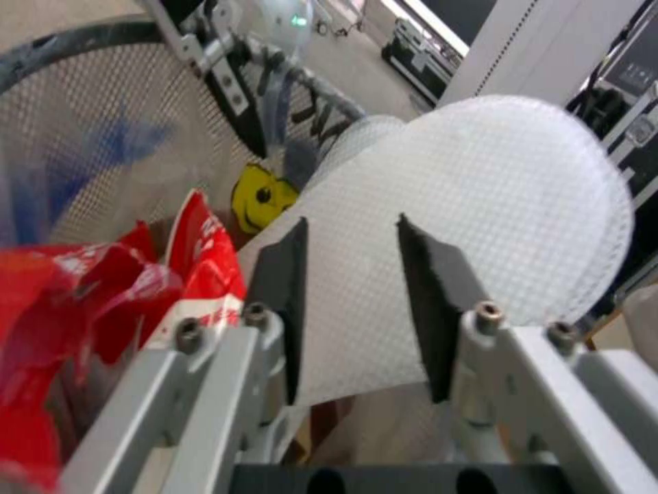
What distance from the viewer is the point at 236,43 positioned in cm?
22.1

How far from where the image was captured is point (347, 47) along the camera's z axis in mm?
2401

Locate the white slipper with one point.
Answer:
(480, 227)

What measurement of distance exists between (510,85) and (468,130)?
4.415 ft

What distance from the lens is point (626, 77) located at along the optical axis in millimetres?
2260

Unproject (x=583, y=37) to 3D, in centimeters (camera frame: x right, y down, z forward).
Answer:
(91.2, -56.3, 118.8)

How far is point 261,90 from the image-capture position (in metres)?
0.24

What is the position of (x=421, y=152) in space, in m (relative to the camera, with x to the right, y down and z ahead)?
(0.054, -0.041, 0.195)

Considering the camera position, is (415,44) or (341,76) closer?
(341,76)

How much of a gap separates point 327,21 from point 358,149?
7.684 feet

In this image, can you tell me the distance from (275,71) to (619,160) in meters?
1.71

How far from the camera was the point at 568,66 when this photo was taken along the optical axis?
4.034 ft

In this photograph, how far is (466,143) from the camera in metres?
0.18

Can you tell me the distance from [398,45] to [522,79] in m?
1.76

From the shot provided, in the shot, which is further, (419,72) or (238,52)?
(419,72)

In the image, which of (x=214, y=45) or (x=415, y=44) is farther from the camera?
(x=415, y=44)

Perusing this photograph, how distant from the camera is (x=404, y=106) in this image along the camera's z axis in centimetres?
225.2

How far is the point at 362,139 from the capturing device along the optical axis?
230 mm
